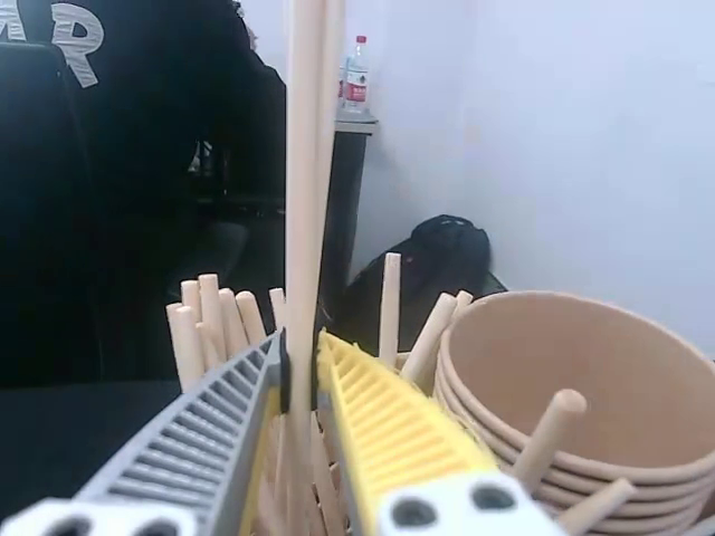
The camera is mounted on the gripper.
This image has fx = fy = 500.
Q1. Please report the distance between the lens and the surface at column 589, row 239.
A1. Approximately 86.5 cm.

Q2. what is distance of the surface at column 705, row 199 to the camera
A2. Approximately 67.7 cm.

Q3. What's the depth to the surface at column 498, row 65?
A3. Approximately 109.6 cm.

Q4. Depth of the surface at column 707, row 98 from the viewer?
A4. Approximately 67.3 cm.

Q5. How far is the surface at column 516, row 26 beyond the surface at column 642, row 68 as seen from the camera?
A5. Approximately 27.4 cm.

